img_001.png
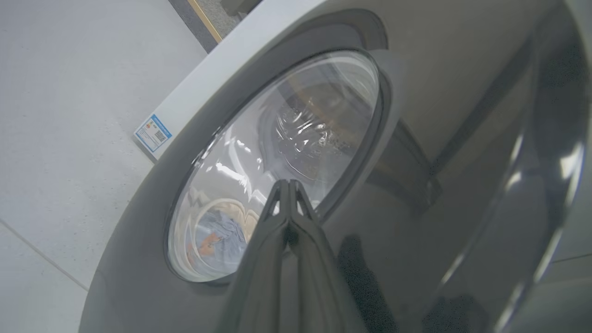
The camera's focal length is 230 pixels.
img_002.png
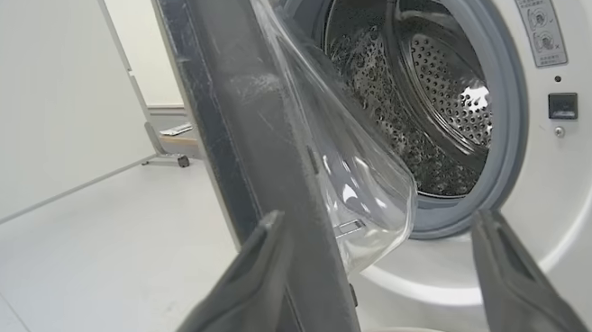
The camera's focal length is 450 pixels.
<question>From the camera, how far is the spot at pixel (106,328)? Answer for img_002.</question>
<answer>1124 mm</answer>
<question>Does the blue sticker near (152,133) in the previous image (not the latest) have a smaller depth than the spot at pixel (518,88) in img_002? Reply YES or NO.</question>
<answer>NO</answer>
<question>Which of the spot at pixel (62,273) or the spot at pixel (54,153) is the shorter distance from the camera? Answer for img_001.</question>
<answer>The spot at pixel (62,273)</answer>
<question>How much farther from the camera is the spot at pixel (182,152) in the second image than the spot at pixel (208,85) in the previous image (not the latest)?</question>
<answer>1776 mm</answer>
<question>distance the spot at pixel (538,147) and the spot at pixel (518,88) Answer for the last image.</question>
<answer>55 mm</answer>
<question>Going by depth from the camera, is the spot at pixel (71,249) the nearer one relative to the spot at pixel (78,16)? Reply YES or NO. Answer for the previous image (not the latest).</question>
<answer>YES</answer>
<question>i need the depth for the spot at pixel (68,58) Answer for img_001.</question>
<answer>580 mm</answer>
